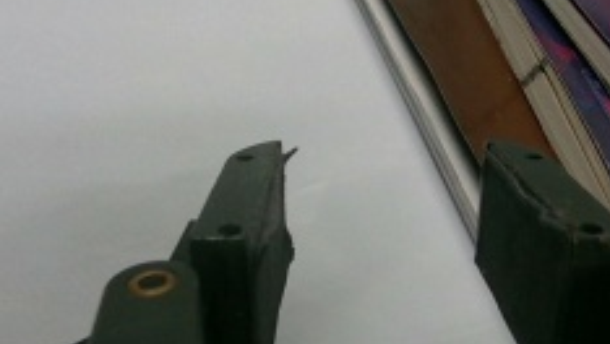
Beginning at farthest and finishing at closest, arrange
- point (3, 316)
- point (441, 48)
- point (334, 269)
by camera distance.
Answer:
1. point (441, 48)
2. point (334, 269)
3. point (3, 316)

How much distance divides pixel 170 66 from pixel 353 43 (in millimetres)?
66

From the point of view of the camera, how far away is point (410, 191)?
0.541ft

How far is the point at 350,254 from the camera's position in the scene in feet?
0.480

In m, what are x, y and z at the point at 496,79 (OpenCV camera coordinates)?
(0.070, -0.034, 0.200)

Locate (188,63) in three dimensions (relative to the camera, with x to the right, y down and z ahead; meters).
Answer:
(-0.034, -0.032, 0.169)

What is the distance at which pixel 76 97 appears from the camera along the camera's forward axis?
150mm

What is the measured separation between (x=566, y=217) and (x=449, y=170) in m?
0.094

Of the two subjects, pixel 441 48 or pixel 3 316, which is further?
pixel 441 48

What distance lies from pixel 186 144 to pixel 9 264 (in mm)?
50

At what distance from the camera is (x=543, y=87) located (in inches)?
7.59

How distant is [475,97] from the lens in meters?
0.191

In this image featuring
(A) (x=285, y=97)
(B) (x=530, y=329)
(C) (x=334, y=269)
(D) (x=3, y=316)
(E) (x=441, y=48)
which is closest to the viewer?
(B) (x=530, y=329)

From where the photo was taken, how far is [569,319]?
7.3cm

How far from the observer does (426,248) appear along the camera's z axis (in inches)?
6.08

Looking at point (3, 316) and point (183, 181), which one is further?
point (183, 181)

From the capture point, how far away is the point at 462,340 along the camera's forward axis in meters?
0.141

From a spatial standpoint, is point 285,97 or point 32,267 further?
point 285,97

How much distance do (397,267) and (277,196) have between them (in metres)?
0.066

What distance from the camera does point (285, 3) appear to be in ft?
0.653

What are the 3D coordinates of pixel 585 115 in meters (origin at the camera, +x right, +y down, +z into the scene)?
(0.094, -0.019, 0.182)
